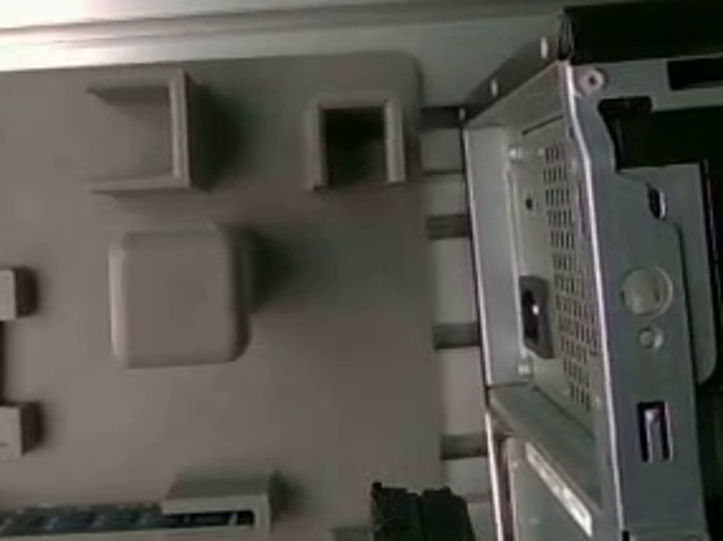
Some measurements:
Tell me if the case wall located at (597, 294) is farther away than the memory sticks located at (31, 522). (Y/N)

N

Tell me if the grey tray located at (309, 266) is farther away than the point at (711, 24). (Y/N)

Y

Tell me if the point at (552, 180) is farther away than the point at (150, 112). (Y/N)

N

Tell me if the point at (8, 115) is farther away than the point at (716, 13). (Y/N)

Y

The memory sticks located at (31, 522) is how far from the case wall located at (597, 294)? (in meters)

0.238

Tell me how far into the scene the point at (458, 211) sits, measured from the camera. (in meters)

0.367

